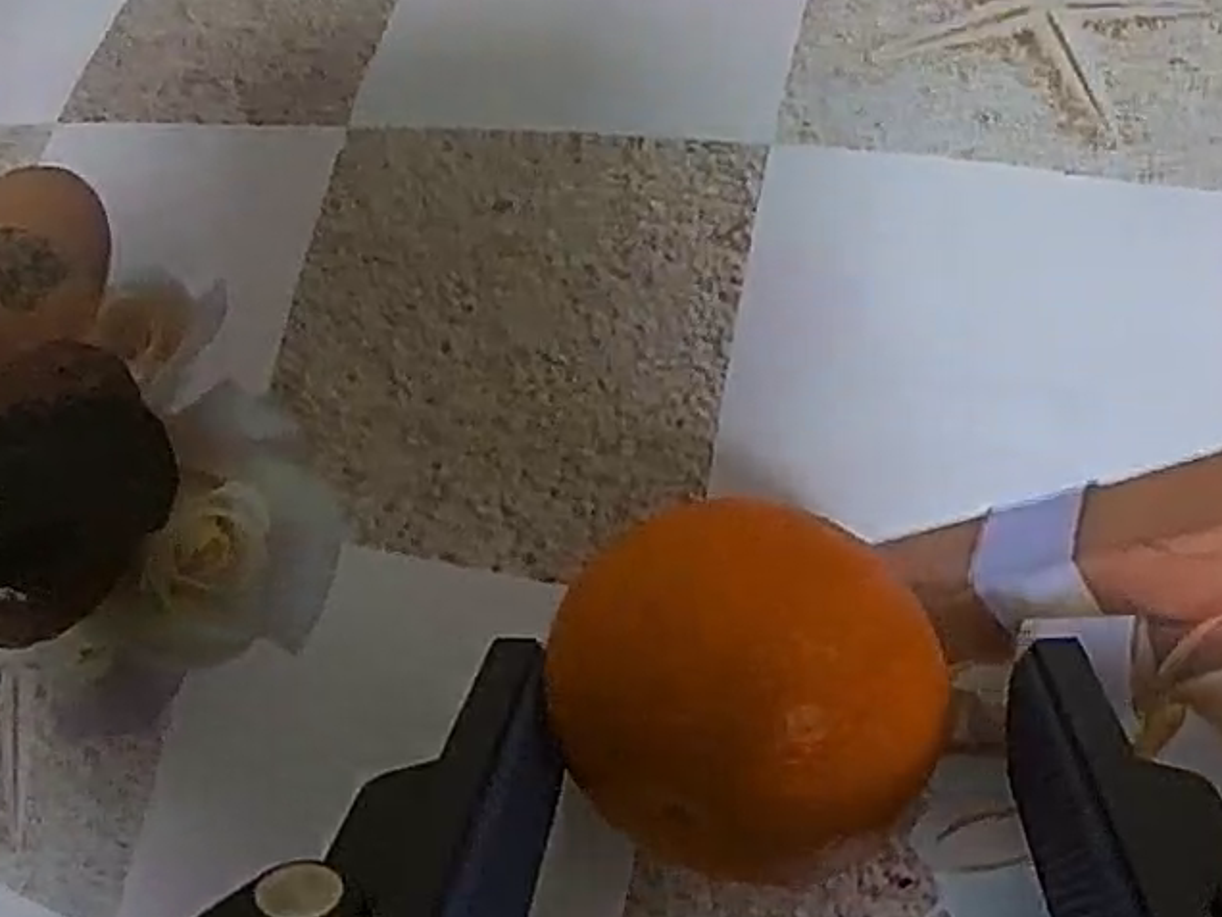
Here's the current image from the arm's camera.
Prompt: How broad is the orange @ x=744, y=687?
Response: approximately 3.8 cm

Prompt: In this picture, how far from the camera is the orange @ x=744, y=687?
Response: approximately 10.3 cm

